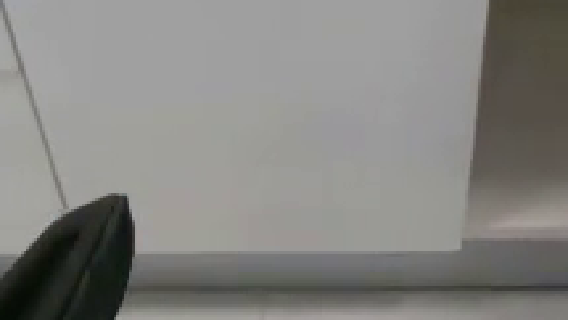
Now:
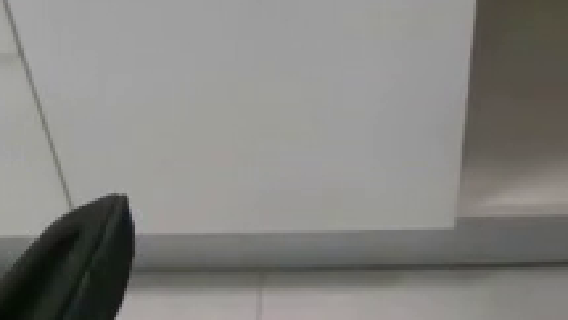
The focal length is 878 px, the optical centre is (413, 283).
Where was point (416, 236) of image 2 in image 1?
[421, 258]
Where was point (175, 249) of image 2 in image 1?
[174, 268]
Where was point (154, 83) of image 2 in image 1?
[157, 102]
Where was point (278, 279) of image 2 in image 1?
[281, 299]
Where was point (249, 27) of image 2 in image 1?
[254, 47]
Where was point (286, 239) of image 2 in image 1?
[289, 259]
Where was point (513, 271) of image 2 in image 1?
[520, 294]
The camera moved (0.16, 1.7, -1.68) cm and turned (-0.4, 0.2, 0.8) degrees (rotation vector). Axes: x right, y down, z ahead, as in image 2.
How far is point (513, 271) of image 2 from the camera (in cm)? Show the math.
Same point in image 1: (520, 294)
Lens distortion: small
With the camera's turn undone = (520, 294) rotated by (0.4, -0.2, -0.8) degrees = (517, 286)
Shift in y = 286 - 271 = 15 px
Pixels from centre = 286 - 283 = 3 px
Depth = (focal length * move down - pixels from centre * move ahead) / shift = (878 * 1.7 - 3 * (-1.68)) / 15 = (1492.6 - (-5.04)) / 15 = 1497.64 / 15 = 99.8 cm
